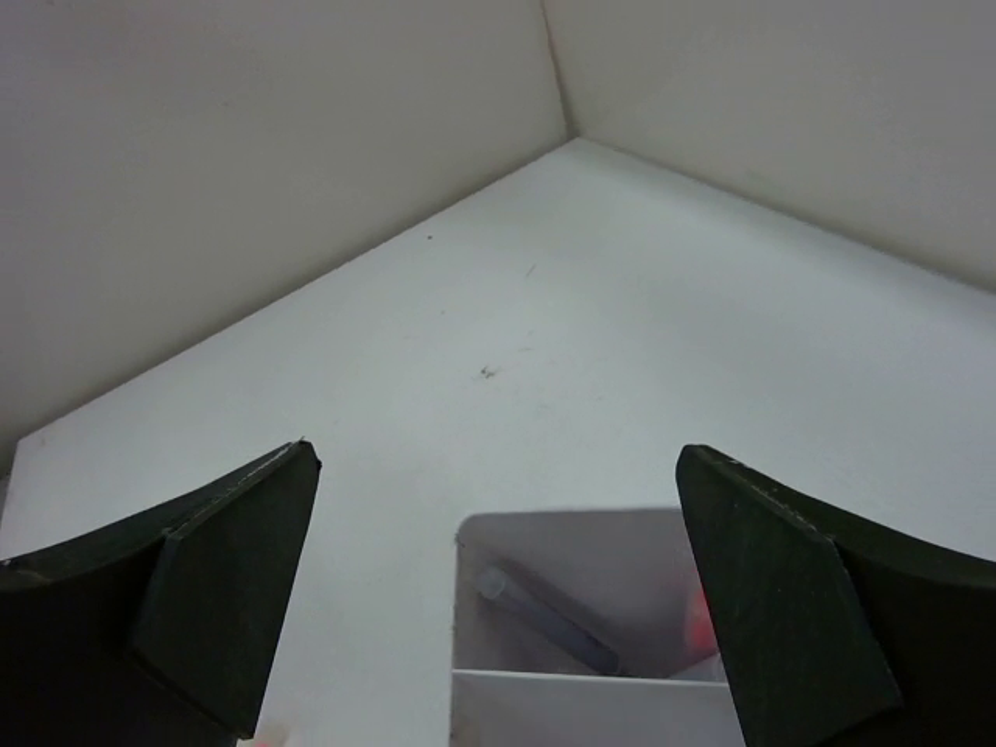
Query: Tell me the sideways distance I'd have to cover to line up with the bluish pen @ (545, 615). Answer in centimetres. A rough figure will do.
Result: That's 2 cm to the right.
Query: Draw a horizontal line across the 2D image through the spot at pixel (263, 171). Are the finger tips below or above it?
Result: The finger tips appear below the spot at pixel (263, 171) in the 2D image.
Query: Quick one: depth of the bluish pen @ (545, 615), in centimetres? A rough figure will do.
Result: About 24 cm.
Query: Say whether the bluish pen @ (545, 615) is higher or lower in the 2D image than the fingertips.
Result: The bluish pen @ (545, 615) is lower in the 2D image.
